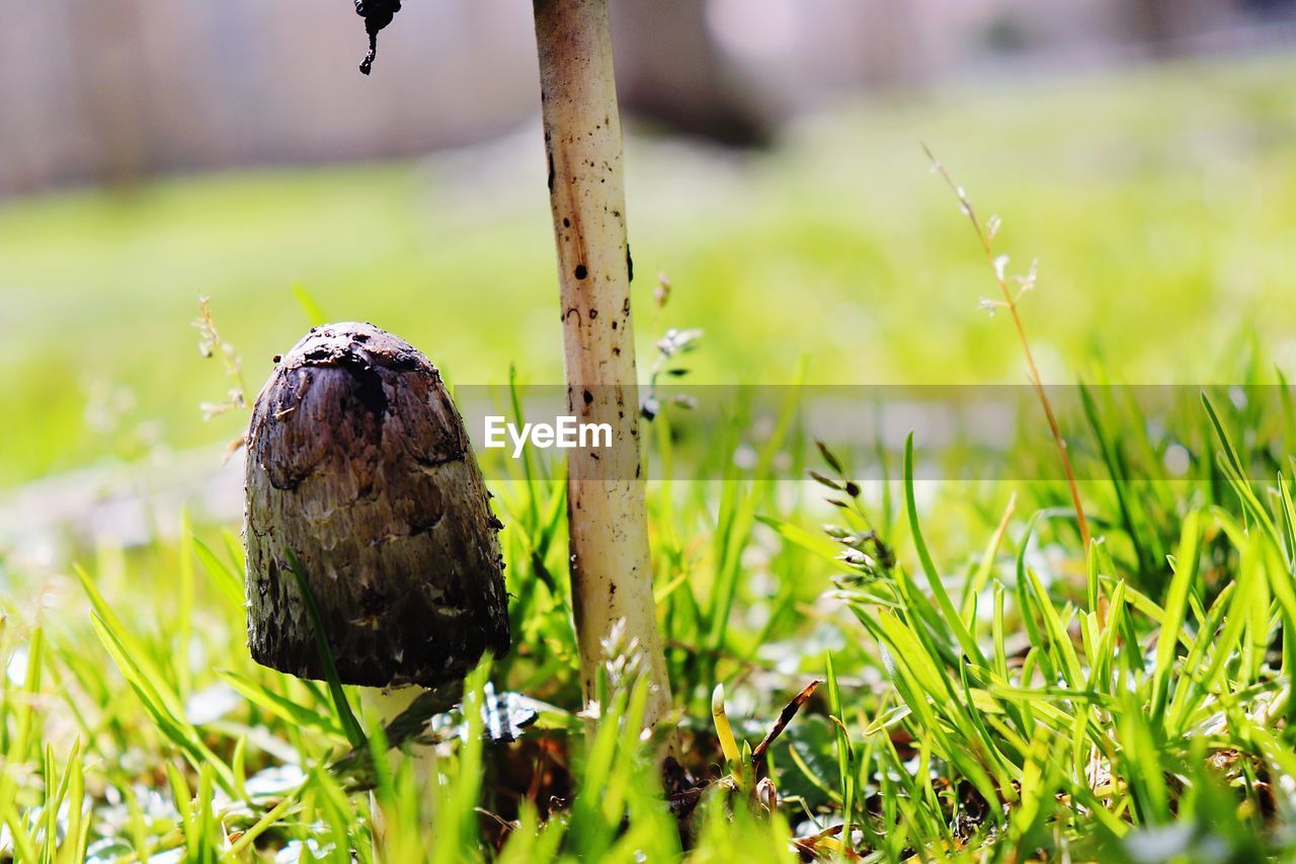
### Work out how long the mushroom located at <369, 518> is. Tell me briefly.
close to 5.8 cm

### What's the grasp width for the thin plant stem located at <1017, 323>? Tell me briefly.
Something like 0.1 cm.

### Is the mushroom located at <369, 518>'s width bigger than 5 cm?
no

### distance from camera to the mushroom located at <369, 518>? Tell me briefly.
26.3 cm from the camera.

